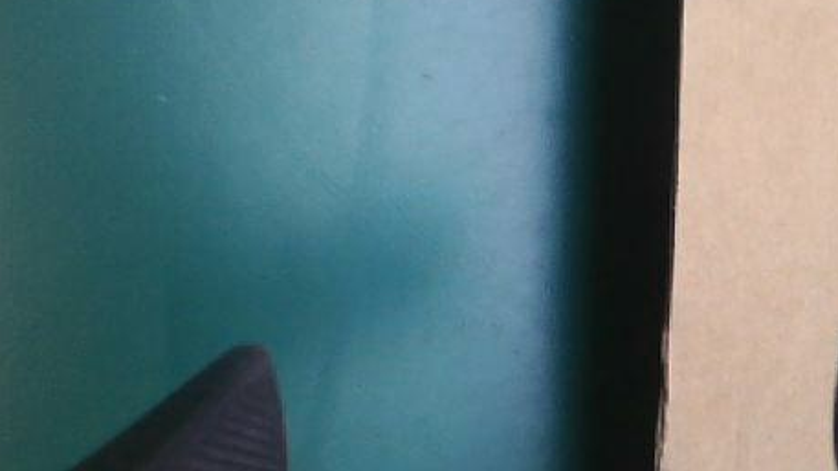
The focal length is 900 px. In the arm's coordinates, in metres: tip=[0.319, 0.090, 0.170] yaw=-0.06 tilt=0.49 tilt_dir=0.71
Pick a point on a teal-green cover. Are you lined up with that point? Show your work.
Teal-green cover: at (246, 99)
Where the gripper would land: (406, 292)
Gap right in the image: about -0.034 m
Gap up in the image: about 0.046 m
Image right, in the arm's axes = (cos(yaw), sin(yaw)) = (cos(-0.06), sin(-0.06)) = (0.998, -0.060)
Image up, in the arm's axes = (-sin(yaw), cos(yaw)) = (0.060, 0.998)
Move = gap right * image right + gap up * image up = -0.034 * (0.998, -0.060) + 0.046 * (0.060, 0.998) = (-0.031, 0.048) m
Goal = tip + move = (0.319, 0.090) + (-0.031, 0.048) = (0.288, 0.138) m
Distance to move = sqrt((-0.031)^2 + 0.048^2) = 0.057 m
Lined up (within 0.02 m)? 0.057 >= 0.02, so no
